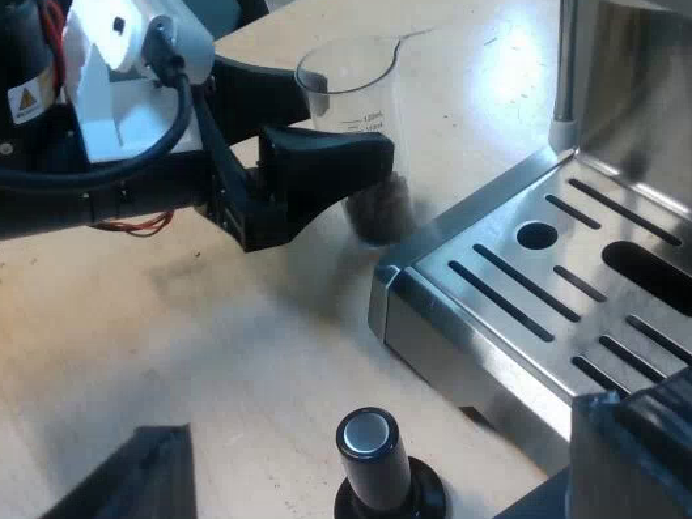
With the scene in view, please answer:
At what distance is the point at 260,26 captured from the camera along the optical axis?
688 millimetres

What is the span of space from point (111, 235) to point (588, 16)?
328 mm

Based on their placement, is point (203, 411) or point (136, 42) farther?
point (203, 411)

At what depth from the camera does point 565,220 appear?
382 mm

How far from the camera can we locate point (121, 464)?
0.323 ft

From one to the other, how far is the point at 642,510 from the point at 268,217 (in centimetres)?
27.5

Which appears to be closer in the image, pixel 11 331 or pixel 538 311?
pixel 538 311

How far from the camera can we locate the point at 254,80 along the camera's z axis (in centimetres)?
43.6

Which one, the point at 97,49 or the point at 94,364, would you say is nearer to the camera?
the point at 97,49

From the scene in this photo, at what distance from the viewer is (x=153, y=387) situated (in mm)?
432

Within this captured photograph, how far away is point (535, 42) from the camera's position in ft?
1.94

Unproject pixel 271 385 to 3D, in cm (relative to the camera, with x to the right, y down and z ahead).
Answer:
(-3.9, 6.6, 41.7)

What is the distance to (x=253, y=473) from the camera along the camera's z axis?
0.38 metres

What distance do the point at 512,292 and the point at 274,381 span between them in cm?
13.8

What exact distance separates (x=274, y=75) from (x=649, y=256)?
0.717 ft

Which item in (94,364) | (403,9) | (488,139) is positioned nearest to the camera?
(94,364)

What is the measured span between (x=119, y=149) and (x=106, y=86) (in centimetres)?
2.6

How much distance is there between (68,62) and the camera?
34.8 cm

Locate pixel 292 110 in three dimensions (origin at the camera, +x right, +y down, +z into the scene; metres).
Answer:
(-0.030, -0.084, 0.457)

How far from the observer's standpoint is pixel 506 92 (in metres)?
0.56

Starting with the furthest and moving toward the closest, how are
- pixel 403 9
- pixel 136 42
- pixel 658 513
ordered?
1. pixel 403 9
2. pixel 136 42
3. pixel 658 513

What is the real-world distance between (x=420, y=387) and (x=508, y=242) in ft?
0.28

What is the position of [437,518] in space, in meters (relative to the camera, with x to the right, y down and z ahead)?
(0.039, 0.111, 0.338)
